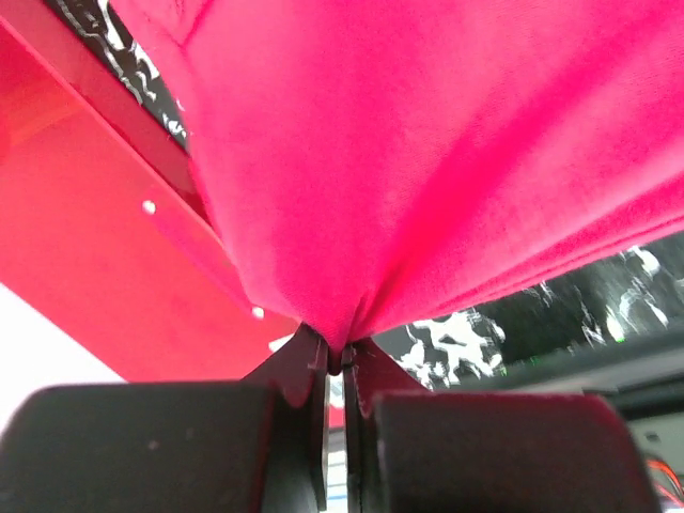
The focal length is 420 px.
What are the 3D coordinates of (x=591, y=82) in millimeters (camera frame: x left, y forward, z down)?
(-84, 139, -60)

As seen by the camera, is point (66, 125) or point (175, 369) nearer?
point (66, 125)

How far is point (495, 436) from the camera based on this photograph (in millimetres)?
33

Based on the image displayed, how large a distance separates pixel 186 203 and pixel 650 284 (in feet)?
0.75

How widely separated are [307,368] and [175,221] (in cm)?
17.1

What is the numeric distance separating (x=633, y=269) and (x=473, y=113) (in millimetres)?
106

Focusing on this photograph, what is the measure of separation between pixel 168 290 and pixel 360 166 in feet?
0.57

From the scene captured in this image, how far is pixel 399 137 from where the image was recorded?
0.522ft

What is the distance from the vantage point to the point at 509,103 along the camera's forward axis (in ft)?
0.49

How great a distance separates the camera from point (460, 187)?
6.27 inches

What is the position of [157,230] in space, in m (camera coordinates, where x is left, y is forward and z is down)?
(0.107, 0.239, -0.017)

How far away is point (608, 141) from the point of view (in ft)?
0.47

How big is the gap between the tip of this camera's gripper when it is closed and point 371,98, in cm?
8.2

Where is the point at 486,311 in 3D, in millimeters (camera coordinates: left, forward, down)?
(-76, 222, 27)

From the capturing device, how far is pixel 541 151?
0.15 metres

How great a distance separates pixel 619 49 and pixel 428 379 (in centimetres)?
12.8

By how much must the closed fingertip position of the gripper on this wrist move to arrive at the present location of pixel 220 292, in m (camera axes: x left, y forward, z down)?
(0.074, 0.107, 0.000)

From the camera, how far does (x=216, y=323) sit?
11.01 inches

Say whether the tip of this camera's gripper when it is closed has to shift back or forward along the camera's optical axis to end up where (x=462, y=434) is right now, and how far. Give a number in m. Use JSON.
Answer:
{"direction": "back", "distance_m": 0.110}

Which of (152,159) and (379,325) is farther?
(152,159)

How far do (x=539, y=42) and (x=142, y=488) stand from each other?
0.16 metres

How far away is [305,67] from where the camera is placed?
160mm

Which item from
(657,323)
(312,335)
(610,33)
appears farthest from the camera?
(657,323)

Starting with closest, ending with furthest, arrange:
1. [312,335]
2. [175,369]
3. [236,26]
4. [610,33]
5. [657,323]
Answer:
[312,335], [610,33], [236,26], [657,323], [175,369]

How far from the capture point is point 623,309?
0.649 ft

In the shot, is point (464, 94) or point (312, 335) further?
point (464, 94)

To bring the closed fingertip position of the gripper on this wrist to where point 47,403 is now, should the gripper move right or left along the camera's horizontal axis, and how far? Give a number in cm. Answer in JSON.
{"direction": "left", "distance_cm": 2.2}
